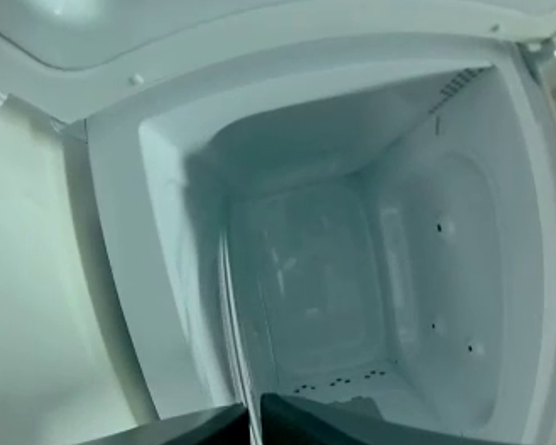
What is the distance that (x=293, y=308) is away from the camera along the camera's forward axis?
13.33 inches

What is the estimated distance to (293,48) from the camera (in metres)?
0.091

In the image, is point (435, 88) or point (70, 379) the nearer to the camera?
point (70, 379)

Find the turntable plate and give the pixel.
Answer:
(237, 339)

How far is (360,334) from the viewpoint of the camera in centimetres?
33.0

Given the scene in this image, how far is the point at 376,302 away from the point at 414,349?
0.082 metres

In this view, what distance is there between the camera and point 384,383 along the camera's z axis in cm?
28.8

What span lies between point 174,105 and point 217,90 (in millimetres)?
18

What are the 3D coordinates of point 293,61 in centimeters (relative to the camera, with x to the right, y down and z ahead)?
(0.7, -6.3, 9.7)

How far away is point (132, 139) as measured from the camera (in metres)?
0.094

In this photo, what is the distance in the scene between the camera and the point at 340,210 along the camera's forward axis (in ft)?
1.139

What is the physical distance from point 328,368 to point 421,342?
5.40 inches

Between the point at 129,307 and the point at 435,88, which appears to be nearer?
the point at 129,307

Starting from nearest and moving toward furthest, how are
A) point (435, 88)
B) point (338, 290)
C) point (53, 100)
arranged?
point (53, 100) < point (435, 88) < point (338, 290)

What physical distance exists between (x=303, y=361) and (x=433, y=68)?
355mm

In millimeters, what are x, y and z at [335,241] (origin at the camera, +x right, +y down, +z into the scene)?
(78, 24, 343)

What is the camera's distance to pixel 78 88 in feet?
0.233

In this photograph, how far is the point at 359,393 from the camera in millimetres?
287
